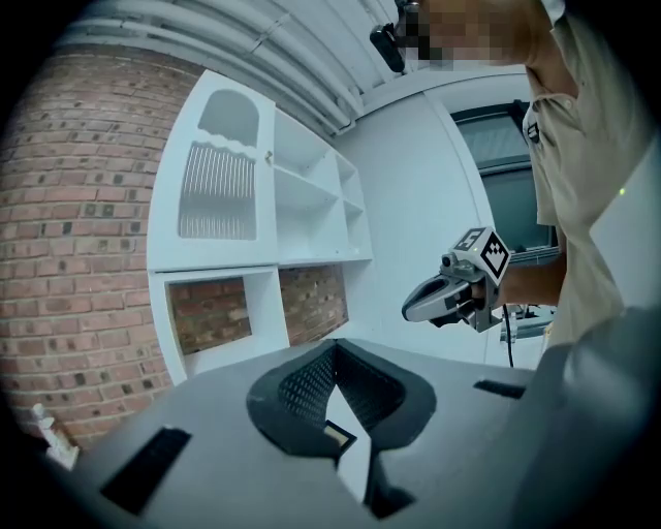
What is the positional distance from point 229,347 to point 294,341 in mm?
423

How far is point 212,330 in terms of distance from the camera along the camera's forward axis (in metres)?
0.485

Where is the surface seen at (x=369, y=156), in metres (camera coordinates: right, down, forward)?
(0.332, -0.983, 1.248)

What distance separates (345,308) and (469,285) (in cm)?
110.9

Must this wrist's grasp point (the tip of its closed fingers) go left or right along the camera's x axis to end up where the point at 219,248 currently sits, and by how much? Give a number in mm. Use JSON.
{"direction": "left", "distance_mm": 250}

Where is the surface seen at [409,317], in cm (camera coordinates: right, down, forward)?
(10.9, 7.7, 20.4)

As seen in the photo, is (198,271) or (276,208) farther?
(276,208)

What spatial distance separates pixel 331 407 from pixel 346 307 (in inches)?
33.37

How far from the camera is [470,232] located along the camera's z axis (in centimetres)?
22.1

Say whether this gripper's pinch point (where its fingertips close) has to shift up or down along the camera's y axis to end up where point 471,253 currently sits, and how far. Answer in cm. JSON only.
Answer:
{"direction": "up", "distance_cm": 6.8}

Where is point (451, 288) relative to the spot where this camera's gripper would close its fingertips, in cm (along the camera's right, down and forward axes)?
(16.3, -1.7, 8.2)

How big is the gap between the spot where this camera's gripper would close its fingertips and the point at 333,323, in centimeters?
105.1

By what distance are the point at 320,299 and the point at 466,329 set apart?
1.070 meters

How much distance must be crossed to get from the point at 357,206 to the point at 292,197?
40.3 cm

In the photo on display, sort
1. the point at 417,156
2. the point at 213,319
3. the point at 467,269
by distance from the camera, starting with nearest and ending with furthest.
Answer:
the point at 467,269
the point at 213,319
the point at 417,156

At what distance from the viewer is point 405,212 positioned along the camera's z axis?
3.646ft

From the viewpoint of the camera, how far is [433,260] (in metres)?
1.015

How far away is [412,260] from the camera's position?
1101 millimetres

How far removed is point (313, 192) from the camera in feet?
2.191

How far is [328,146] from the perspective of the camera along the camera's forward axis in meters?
0.745

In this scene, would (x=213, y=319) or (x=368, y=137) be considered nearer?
(x=213, y=319)

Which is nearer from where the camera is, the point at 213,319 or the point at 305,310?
the point at 213,319

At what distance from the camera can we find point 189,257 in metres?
0.240

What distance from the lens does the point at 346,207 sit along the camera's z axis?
34.35 inches

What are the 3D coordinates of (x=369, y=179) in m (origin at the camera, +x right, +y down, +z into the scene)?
(0.320, -0.748, 1.265)

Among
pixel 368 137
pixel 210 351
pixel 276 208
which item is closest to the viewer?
pixel 210 351

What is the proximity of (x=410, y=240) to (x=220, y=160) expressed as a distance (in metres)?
1.186
